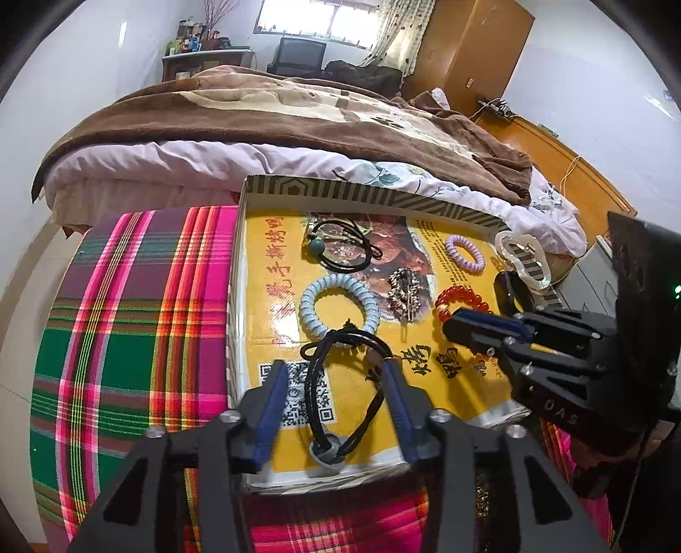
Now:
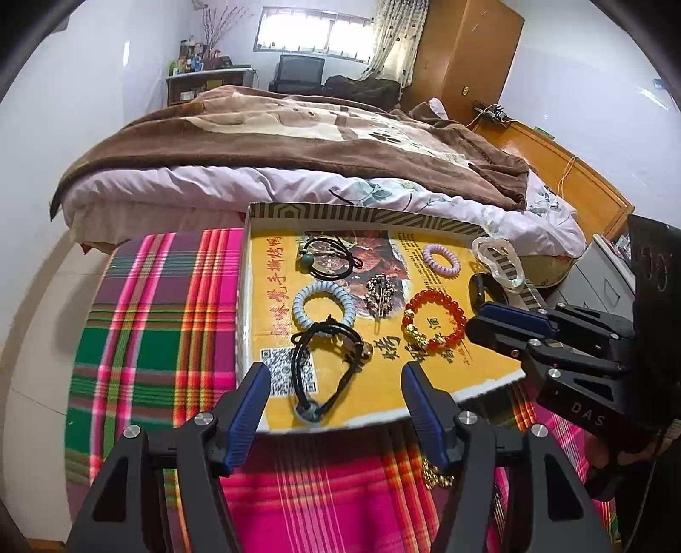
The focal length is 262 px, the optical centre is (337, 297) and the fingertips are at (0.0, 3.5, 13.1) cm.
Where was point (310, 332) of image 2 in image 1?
[328, 343]
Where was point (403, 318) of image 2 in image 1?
[433, 322]
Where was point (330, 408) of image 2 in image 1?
[355, 443]
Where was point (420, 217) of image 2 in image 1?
[441, 203]
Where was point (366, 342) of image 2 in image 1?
[394, 354]
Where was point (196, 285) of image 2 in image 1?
[176, 276]
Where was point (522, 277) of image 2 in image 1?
[549, 278]
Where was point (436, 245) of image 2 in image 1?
[458, 237]
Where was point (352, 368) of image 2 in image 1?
[379, 389]
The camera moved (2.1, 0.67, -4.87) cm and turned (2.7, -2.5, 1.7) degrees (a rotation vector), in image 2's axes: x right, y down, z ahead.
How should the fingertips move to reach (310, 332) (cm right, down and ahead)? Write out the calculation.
Match in image 1: (328, 343)
Lens distortion: small
Corrected for the turn = (328, 343) rotated by (-2.7, 2.5, -1.7) degrees = (341, 356)
Parallax in x = 341 - 310 = 31 px
Pixels from centre = 341 - 337 = 4 px
Depth = (focal length * move right - pixels from centre * move ahead) / parallax = (262 * 2.1 - 4 * (-4.87)) / 31 = (550.2 - (-19.48)) / 31 = 569.68 / 31 = 18.4 cm
Right of the camera = (x - centre x) * depth / focal length = (310 - 337) * 18.4 / 262 = -1.9 cm
Down from the camera = (y - centre y) * depth / focal length = (332 - 297) * 18.4 / 262 = 2.5 cm
Offset = (right, down, depth) - fingertips = (-1.9, 2.5, 18.4) - (0.0, 3.5, 13.1) = (-1.9, -1.0, 5.3) cm
Is that point where the fingertips would close? no
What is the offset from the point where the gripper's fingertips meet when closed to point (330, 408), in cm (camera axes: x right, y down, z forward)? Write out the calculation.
Match in image 1: (355, 443)
Lens distortion: too large to triangulate
Depth: about 16.3 cm
Right of the camera: about -0.5 cm
Down from the camera: about 7.3 cm
Offset = (right, down, depth) - fingertips = (-0.5, 7.3, 16.3) - (0.0, 3.5, 13.1) = (-0.5, 3.8, 3.2) cm
Is that point where the fingertips would close? no
